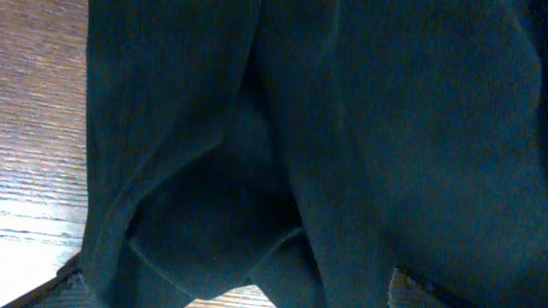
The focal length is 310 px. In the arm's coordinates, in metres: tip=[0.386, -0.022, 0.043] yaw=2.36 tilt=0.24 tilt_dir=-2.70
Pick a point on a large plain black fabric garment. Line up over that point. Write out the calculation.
Large plain black fabric garment: pixel (318, 129)
Spot straight below the gripper: (230, 223)
Offset right in the image ≈ 0.038 m
Offset up in the image ≈ 0.043 m
Image right, in the arm's axes = (cos(yaw), sin(yaw)) = (cos(2.36), sin(2.36)) = (-0.710, 0.704)
Image up, in the arm's axes = (-sin(yaw), cos(yaw)) = (-0.704, -0.710)
Move = offset right × image right + offset up × image up = 0.038 × (-0.710, 0.704) + 0.043 × (-0.704, -0.710) = (-0.057, -0.004) m
Target = tip + move = (0.386, -0.022) + (-0.057, -0.004) = (0.329, -0.026) m
Length of the move = √((-0.057)² + (-0.004)²) = 0.057 m
Lined up already (within 0.02 m)? 0.057 ≥ 0.02, so no
